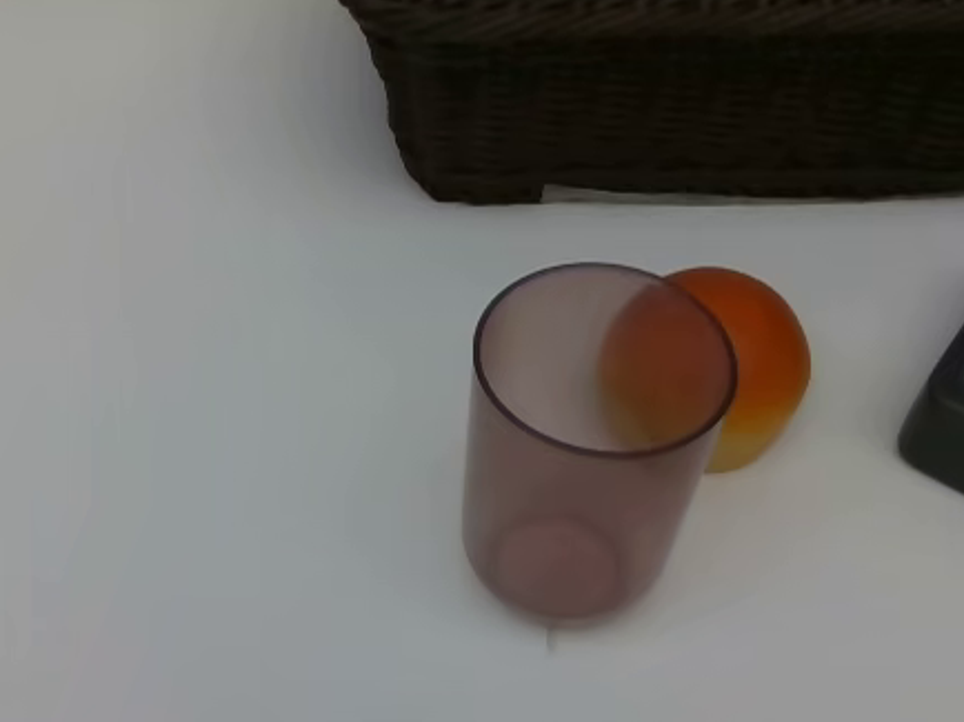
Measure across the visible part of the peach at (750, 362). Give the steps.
Real span: about 6.1 cm
Edge pixels: (732, 269), (767, 448)
Span in the image = sqrt((767 - 732)^2 + (448 - 269)^2) = 182 px
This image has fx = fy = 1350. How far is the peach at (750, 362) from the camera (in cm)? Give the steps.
Distance from the camera = focal length * real span / span in the image = 1350 * 6.1 / 182 = 45.2 cm
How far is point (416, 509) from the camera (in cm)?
45.4
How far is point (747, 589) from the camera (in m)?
0.435
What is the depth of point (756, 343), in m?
0.439
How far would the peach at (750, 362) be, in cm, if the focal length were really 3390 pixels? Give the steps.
Distance from the camera = focal length * real span / span in the image = 3390 * 6.1 / 182 = 113.6 cm
